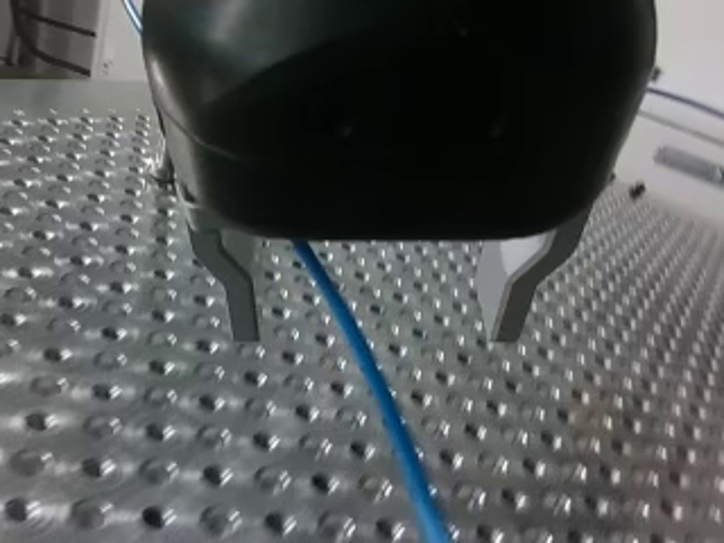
How far into the scene is point [243, 256], counting from the camera? No need to be exact. Don't use digits.
Six inches
the depth at point [720, 166]? No need to be exact. Don't use digits.
Forty-one inches
How far apart are point [591, 453] and point [100, 57] in real space, point to point? No need to be exact. Don't use digits.
Sixty-six inches
